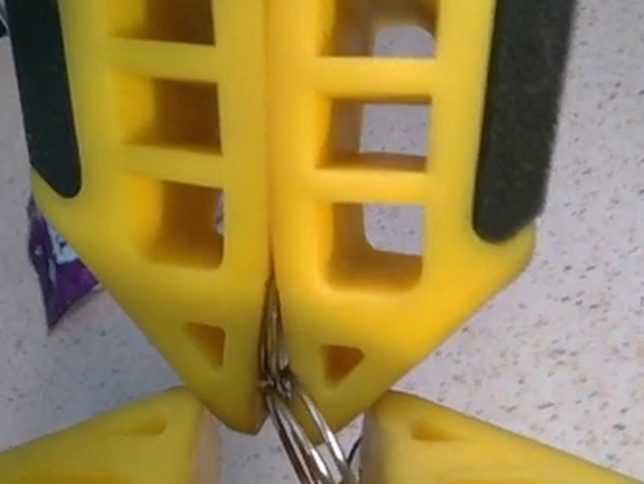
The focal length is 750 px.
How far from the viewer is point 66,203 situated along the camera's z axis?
7.6cm

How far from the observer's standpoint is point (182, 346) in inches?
3.24

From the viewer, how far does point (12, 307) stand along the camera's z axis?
488mm

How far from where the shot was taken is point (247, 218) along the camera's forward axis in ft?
0.24

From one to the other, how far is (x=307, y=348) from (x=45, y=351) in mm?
411

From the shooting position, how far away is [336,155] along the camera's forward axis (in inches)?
2.85

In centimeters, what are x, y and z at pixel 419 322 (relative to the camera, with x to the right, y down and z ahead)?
(0.9, 0.8, 7.5)

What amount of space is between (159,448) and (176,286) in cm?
1.6

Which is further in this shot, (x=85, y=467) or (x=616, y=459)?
(x=616, y=459)

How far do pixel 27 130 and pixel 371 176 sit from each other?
0.113ft

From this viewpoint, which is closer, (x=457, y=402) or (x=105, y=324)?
(x=457, y=402)

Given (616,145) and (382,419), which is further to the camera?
(616,145)

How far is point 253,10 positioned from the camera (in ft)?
0.21

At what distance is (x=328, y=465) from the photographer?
0.09 metres

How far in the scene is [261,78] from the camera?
66 mm

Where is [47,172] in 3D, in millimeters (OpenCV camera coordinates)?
(-28, -7, 75)

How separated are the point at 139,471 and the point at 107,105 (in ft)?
0.12

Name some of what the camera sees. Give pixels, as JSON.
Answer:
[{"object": "purple packet", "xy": [58, 253]}]
